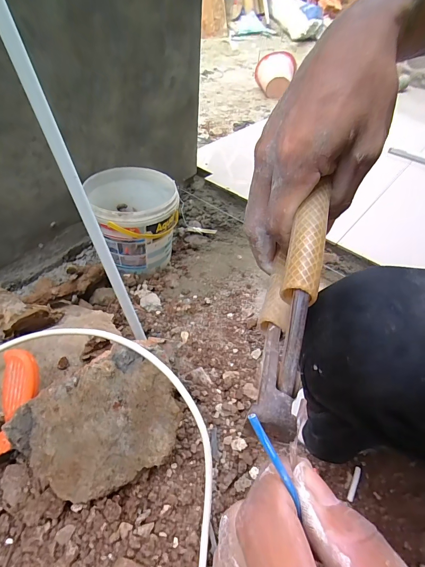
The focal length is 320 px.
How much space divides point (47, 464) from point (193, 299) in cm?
40.4

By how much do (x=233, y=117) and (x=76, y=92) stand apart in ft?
4.988

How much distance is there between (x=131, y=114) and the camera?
29.95 inches

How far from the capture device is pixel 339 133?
16.4cm

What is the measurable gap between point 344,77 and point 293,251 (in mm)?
97

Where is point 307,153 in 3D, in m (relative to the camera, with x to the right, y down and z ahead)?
(0.050, -0.068, 0.166)

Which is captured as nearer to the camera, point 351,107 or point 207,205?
point 351,107

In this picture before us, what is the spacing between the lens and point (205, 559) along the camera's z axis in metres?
0.389

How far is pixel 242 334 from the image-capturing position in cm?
62.7

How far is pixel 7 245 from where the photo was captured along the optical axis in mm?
655

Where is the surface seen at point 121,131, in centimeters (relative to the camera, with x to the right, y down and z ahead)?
(-22.0, -36.6, 75.8)

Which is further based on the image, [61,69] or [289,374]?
[61,69]

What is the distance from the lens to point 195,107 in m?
0.885

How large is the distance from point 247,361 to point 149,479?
24.8cm

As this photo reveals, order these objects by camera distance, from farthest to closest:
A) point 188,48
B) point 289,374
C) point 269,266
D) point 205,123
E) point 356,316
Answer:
1. point 205,123
2. point 188,48
3. point 269,266
4. point 356,316
5. point 289,374

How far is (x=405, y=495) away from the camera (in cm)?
48.6

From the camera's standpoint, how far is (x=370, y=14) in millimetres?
174

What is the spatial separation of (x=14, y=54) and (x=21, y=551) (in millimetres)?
554

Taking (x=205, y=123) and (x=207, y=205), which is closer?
(x=207, y=205)

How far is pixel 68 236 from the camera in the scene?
2.591ft

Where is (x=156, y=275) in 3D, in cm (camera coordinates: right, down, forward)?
(-13.4, -2.0, 75.7)

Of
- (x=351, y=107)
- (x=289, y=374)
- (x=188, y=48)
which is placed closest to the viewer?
(x=289, y=374)

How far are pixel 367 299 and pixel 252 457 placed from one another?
36.8 cm
